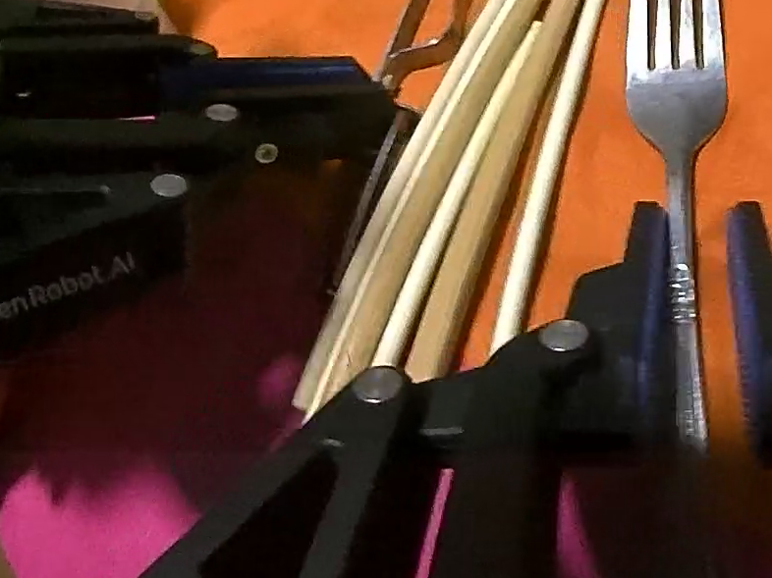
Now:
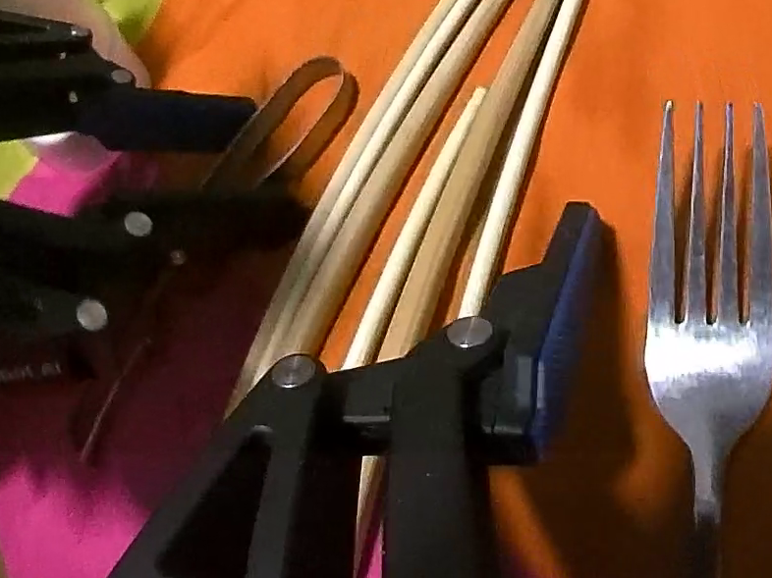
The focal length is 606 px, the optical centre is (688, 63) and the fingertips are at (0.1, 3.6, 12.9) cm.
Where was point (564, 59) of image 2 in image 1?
[605, 1]
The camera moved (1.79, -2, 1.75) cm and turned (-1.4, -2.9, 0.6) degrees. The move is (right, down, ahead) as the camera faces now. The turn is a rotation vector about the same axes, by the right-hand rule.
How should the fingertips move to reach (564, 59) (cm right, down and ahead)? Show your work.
In image 1: (605, 1)
Lens distortion: small
Without the rotation = (605, 1) rotated by (1.4, 2.9, -0.6) degrees = (635, -13)
Shift in y = -13 - 59 = -72 px
Pixels from centre = -13 - 63 = -76 px
Depth = (focal length · move down - pixels from centre · move ahead) / shift = (606 · (-2) - (-76) · 1.75) / (-72) = (-1212 - (-133)) / (-72) = -1079 / (-72) = 15.0 cm
Right of the camera = (x - centre x) · depth / focal length = (564 - 688) · 15.0 / 606 = -3.1 cm
Down from the camera = (y - centre y) · depth / focal length = (59 - 63) · 15.0 / 606 = -0.1 cm
From the fingertips = (right, down, depth) - fingertips = (-3.1, -0.1, 15.0) - (0.1, 3.6, 12.9) = (-3.2, -3.7, 2.1) cm
Between the fingers? no
